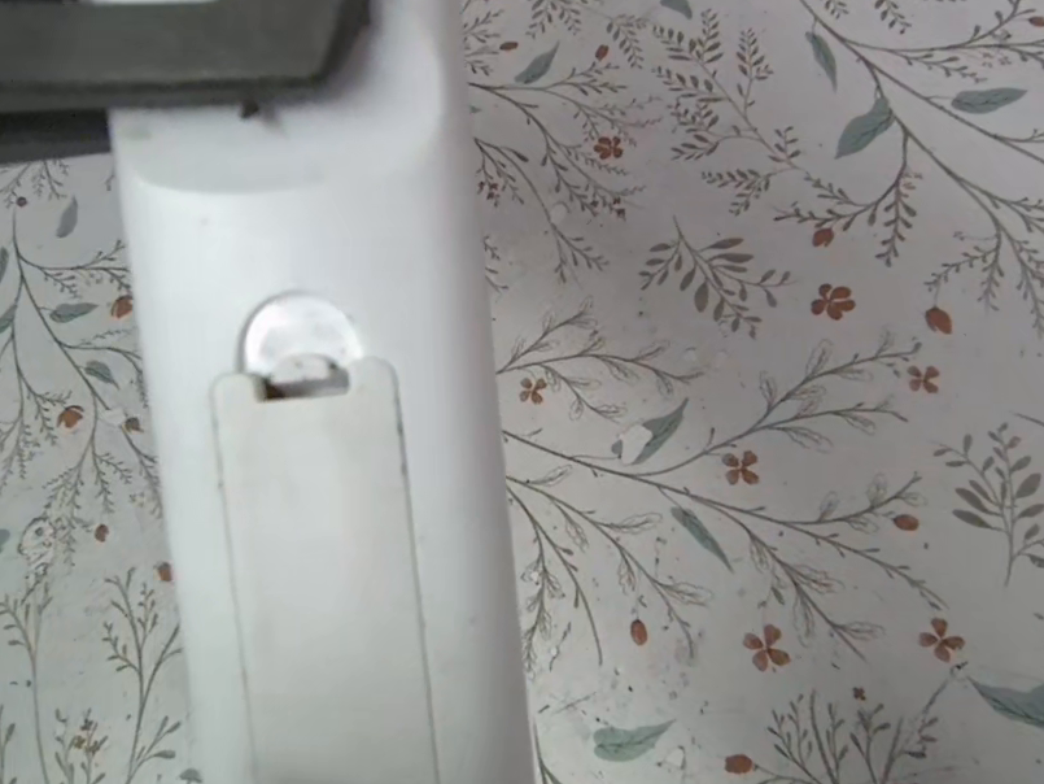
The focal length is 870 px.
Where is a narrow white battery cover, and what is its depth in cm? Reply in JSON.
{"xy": [308, 453], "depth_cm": 11.5}
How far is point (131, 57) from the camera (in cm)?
10.4
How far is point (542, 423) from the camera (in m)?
0.342
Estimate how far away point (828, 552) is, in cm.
30.0
